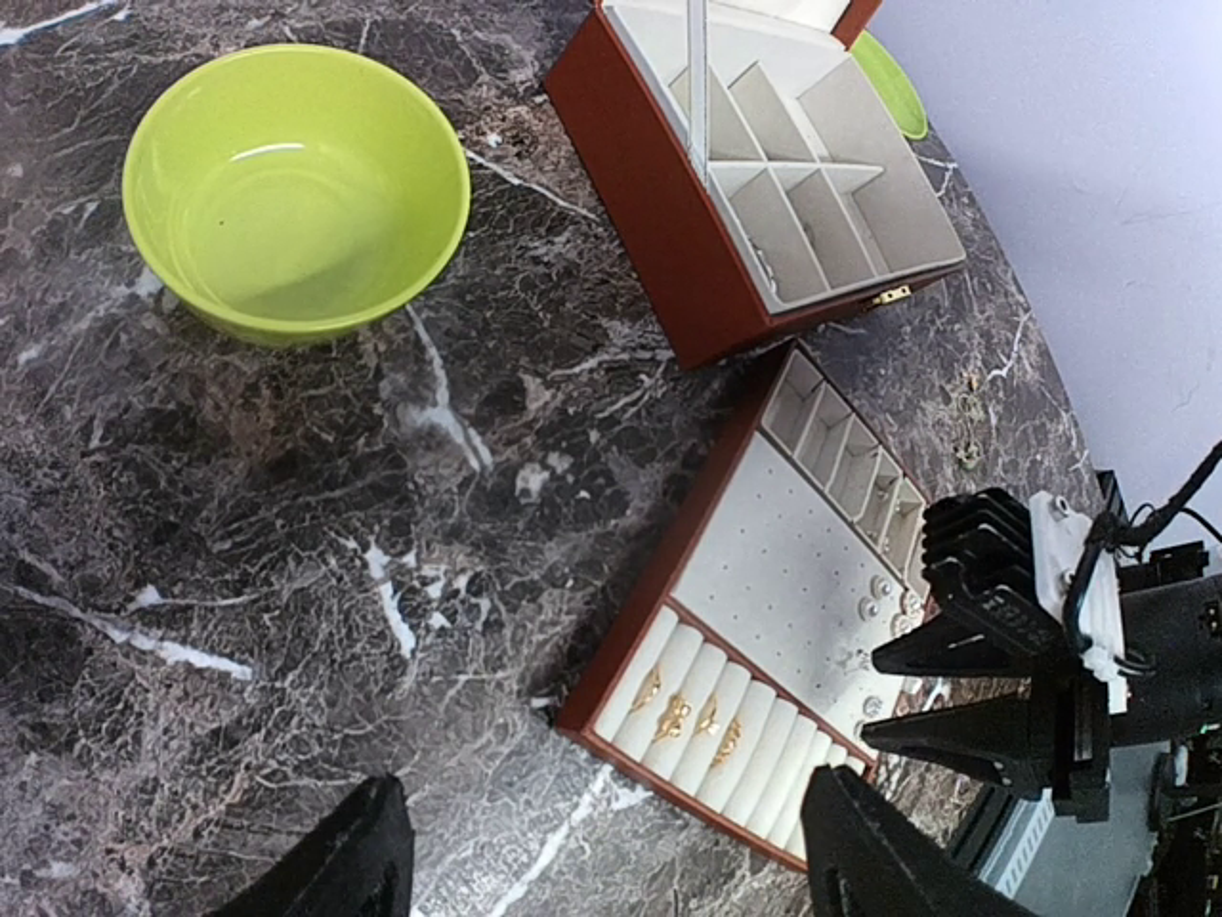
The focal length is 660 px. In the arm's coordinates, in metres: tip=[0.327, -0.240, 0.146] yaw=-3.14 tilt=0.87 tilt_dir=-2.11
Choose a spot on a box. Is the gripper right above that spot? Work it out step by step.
Box: pixel (787, 132)
Where the gripper would land: (404, 723)
Gap right in the picture ~ 0.187 m
Gap up in the picture ~ 0.312 m
Picture right, in the arm's axes = (cos(yaw), sin(yaw)) = (cos(-3.14), sin(-3.14)) = (-1.000, -0.002)
Picture up, in the arm's axes = (-sin(yaw), cos(yaw)) = (0.002, -1.000)
Move = gap right * picture right + gap up * picture up = 0.187 * (-1.000, -0.002) + 0.312 * (0.002, -1.000) = (-0.186, -0.312) m
Goal = tip + move = (0.327, -0.240) + (-0.186, -0.312) = (0.141, -0.552) m
Distance to move = sqrt((-0.186)**2 + (-0.312)**2) = 0.363 m
Lined up (within 0.02 m)? 0.363 >= 0.02, so no
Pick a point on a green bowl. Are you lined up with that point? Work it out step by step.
Green bowl: pixel (298, 182)
Where the gripper would land: (404, 723)
Gap right in the picture ~ -0.061 m
Gap up in the picture ~ 0.187 m
Picture right, in the arm's axes = (cos(yaw), sin(yaw)) = (cos(-3.14), sin(-3.14)) = (-1.000, -0.002)
Picture up, in the arm's axes = (-sin(yaw), cos(yaw)) = (0.002, -1.000)
Move = gap right * picture right + gap up * picture up = -0.061 * (-1.000, -0.002) + 0.187 * (0.002, -1.000) = (0.061, -0.187) m
Goal = tip + move = (0.327, -0.240) + (0.061, -0.187) = (0.388, -0.427) m
Distance to move = sqrt(0.061**2 + (-0.187)**2) = 0.197 m
Lined up (within 0.02 m)? 0.197 >= 0.02, so no
